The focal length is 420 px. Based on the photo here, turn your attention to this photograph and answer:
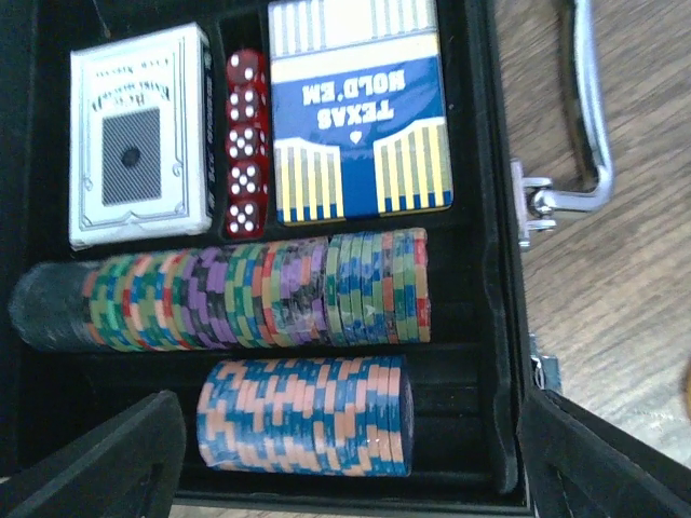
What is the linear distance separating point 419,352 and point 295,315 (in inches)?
1.90

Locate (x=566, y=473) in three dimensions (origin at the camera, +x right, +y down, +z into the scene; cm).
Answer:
(3.7, 3.6, 7.2)

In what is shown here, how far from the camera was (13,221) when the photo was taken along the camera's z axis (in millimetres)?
181

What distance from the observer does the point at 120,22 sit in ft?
0.708

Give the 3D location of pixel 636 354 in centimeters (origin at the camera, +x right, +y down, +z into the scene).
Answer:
(10.6, 3.4, 15.5)

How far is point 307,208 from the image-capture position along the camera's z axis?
16.0 centimetres

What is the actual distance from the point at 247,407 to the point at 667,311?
0.155m

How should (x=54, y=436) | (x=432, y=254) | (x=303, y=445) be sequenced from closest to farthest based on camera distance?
(x=303, y=445)
(x=432, y=254)
(x=54, y=436)

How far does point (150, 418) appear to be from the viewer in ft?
0.255

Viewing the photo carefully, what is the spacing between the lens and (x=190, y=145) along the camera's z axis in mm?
176

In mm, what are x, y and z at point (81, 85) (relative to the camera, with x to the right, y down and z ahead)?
(-122, -81, 190)

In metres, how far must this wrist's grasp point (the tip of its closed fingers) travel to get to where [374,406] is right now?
0.038

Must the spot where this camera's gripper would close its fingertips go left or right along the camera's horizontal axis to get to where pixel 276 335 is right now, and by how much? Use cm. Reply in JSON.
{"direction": "left", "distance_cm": 2.6}

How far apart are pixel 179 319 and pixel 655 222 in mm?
180

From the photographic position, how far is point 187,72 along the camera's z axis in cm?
18.0

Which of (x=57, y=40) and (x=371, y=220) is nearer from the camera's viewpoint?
(x=371, y=220)

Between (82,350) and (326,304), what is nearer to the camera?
(326,304)

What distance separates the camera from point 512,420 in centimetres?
13.3

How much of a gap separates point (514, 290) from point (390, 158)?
6.4 centimetres

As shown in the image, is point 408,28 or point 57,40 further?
point 57,40

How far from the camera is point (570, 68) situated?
16.7 centimetres

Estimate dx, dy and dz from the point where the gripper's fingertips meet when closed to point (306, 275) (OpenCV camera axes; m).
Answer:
(-0.015, -0.030, 0.045)

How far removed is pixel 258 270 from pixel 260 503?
82 mm

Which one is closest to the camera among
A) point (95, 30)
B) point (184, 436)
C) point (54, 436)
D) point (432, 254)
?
point (184, 436)

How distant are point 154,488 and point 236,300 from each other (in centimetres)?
7.0

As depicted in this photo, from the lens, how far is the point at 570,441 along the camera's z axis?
0.070 m

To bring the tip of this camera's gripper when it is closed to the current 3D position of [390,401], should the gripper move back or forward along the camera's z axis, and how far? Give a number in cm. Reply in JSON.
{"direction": "forward", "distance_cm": 3.5}
